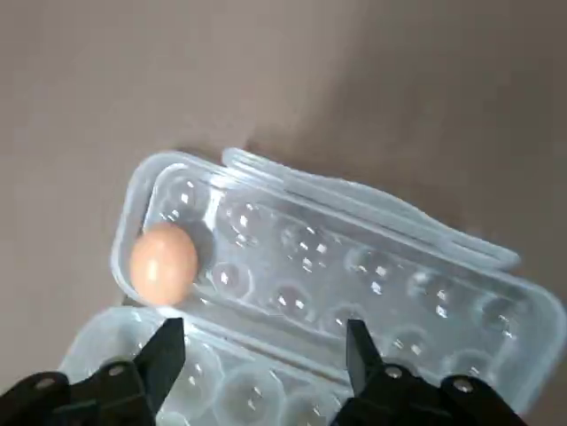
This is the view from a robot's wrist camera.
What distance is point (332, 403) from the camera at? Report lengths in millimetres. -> 256
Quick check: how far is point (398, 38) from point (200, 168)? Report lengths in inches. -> 6.1
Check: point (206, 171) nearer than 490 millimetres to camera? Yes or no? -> Yes
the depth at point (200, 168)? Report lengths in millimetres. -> 236
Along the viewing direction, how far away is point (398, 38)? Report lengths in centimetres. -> 21.9
